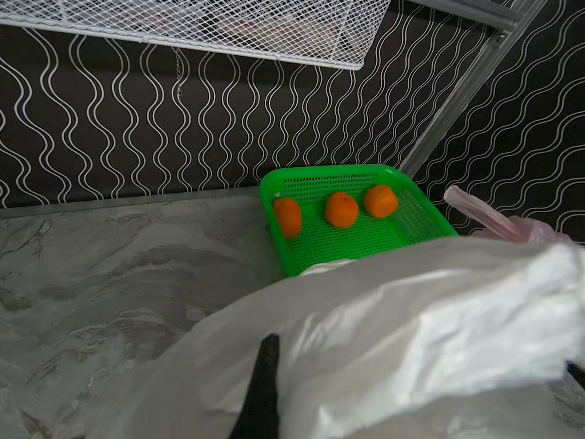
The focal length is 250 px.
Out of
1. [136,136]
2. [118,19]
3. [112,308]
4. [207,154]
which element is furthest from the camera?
[207,154]

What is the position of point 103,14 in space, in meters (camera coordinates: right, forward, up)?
(-0.157, 0.194, 0.159)

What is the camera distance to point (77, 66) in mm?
321

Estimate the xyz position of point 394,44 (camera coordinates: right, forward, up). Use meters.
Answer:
(0.203, 0.495, 0.328)

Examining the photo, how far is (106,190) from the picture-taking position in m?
0.46

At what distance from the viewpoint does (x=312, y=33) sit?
0.901ft

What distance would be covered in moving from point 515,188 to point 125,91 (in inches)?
31.81

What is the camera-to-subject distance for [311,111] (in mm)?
534

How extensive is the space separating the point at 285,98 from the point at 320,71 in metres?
0.08

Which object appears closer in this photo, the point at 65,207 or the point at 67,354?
the point at 67,354

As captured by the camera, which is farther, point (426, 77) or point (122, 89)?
point (426, 77)

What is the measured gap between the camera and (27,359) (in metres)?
0.30

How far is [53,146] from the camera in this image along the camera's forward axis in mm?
377

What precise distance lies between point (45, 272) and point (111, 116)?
23.9 cm

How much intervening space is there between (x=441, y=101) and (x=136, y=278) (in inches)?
31.44

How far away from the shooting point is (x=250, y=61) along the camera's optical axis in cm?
40.9

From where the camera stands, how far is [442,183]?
2.459 feet

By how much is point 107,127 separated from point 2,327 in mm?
288

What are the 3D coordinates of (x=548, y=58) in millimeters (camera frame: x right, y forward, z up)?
(519, 516, 307)

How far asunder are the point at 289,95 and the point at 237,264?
1.044 ft

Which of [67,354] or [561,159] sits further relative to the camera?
[561,159]

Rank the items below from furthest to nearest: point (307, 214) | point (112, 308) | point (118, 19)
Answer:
point (307, 214), point (112, 308), point (118, 19)

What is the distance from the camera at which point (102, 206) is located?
0.46 meters
